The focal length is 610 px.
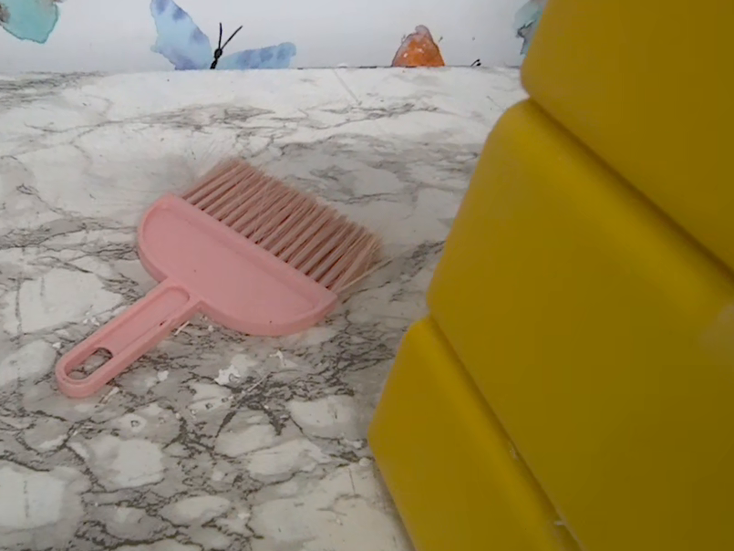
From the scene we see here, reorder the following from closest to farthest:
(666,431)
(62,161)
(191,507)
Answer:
1. (666,431)
2. (191,507)
3. (62,161)

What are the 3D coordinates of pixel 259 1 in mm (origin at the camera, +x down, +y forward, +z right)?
(-212, 502, -91)

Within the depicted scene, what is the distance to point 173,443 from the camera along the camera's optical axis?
24.0 centimetres

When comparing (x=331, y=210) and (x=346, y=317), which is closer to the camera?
(x=346, y=317)

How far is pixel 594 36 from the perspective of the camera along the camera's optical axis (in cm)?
15.4

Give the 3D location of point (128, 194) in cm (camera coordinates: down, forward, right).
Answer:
(-4.5, 34.6, -14.3)

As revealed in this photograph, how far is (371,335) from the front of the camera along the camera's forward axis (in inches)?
12.54

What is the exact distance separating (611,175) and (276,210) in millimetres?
227

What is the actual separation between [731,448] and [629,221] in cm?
4.5

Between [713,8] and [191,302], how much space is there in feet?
0.72

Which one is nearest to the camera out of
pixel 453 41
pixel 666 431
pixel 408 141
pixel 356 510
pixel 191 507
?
pixel 666 431

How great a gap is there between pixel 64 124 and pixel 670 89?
0.36m

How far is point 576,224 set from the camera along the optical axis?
0.16 meters

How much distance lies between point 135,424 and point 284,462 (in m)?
0.06

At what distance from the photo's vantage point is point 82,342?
0.25 metres

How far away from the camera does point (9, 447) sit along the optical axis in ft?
0.70

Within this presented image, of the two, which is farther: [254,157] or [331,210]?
[254,157]

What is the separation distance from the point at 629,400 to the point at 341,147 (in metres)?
0.32

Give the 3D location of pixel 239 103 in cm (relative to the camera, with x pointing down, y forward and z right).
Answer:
(-12.2, 45.8, -9.8)

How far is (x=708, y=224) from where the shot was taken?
13.7 centimetres

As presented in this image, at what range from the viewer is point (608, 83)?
152mm

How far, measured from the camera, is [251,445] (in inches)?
9.87

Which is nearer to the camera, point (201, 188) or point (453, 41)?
point (201, 188)
